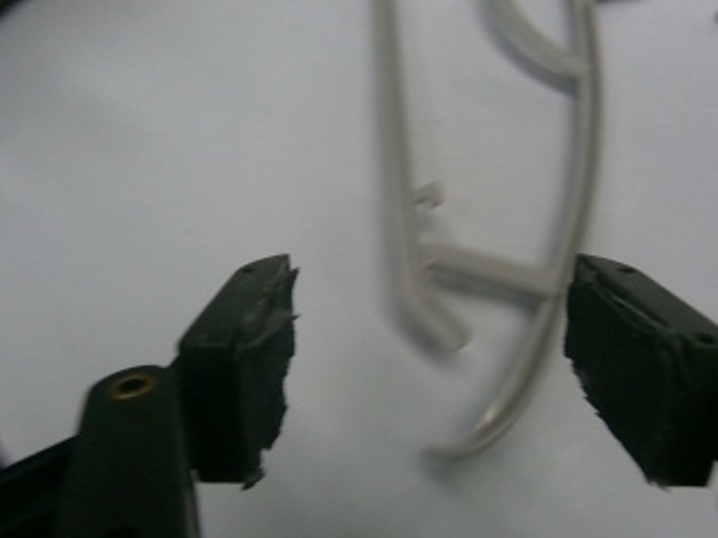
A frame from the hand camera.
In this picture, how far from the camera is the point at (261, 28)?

10.0 inches

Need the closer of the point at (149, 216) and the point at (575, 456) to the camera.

The point at (575, 456)

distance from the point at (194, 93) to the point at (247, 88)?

1.1 inches

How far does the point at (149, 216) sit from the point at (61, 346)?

2.5 inches

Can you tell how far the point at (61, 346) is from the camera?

8.0 inches

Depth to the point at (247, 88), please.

9.4 inches

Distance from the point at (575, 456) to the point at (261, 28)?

9.6 inches

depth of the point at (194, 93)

9.6 inches

